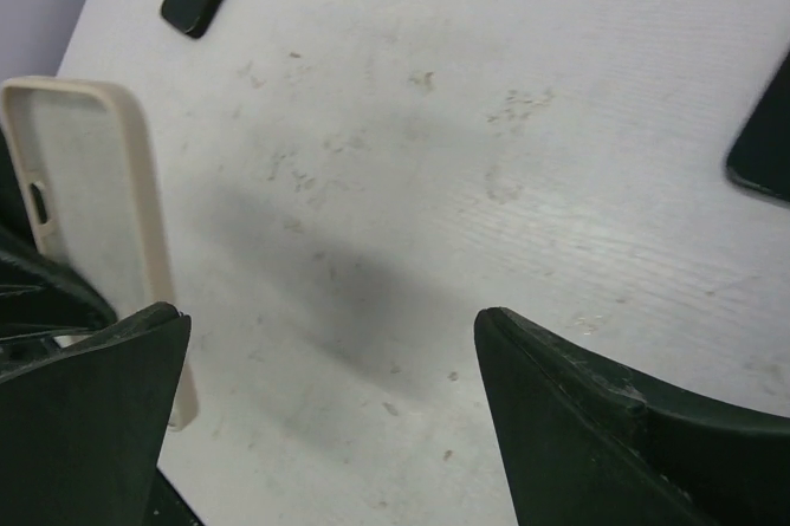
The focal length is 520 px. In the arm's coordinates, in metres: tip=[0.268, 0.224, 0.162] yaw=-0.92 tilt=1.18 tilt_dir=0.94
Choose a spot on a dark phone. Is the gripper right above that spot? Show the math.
Dark phone: at (787, 155)
Spot straight below the gripper: (501, 336)
Offset right in the picture ≈ 0.131 m
Offset up in the picture ≈ 0.073 m
Picture right, in the arm's axes = (cos(yaw), sin(yaw)) = (cos(-0.92), sin(-0.92)) = (0.606, -0.796)
Picture up, in the arm's axes = (-sin(yaw), cos(yaw)) = (0.796, 0.606)
Move = offset right · picture right + offset up · picture up = 0.131 · (0.606, -0.796) + 0.073 · (0.796, 0.606) = (0.137, -0.060) m
Target = tip + move = (0.268, 0.224) + (0.137, -0.060) = (0.405, 0.164) m
Distance to move = √(0.137² + (-0.060)²) = 0.150 m
Lined up (within 0.02 m)? 0.150 ≥ 0.02, so no
